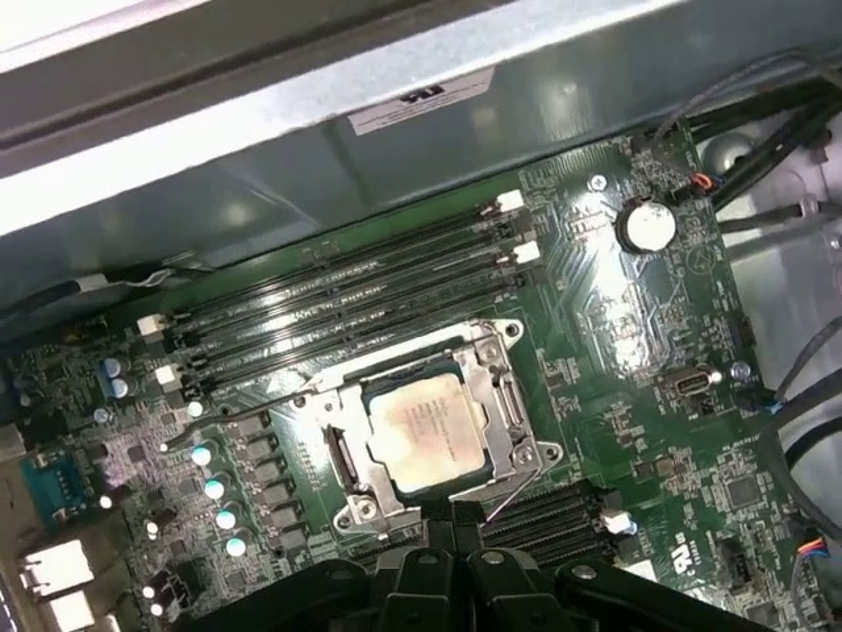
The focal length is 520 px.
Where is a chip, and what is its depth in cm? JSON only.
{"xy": [428, 421], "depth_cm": 21.6}
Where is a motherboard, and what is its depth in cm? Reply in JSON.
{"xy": [524, 341], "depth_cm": 22.2}
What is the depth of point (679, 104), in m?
0.20
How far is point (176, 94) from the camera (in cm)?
6.8
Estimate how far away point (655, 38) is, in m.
0.12
